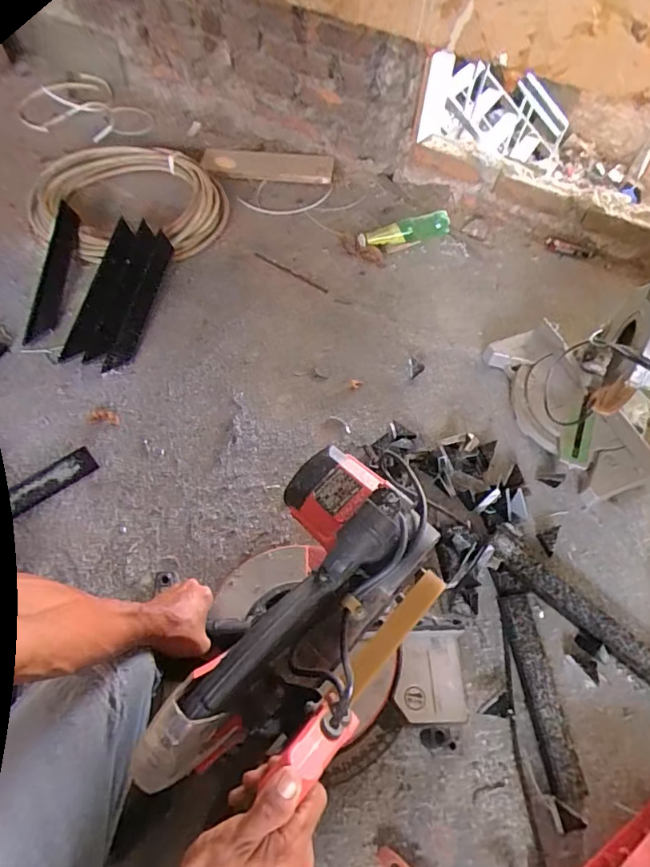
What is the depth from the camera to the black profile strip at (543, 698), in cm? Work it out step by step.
Edge pixels: (509, 594), (580, 829)
True size across the view: about 35.4 cm
Apparent size = sqrt((580 - 509)^2 + (829 - 594)^2) = 245 px
Focal length: about 500 px
Depth = focal length * true size / apparent size = 500 * 35.4 / 245 = 72.2 cm
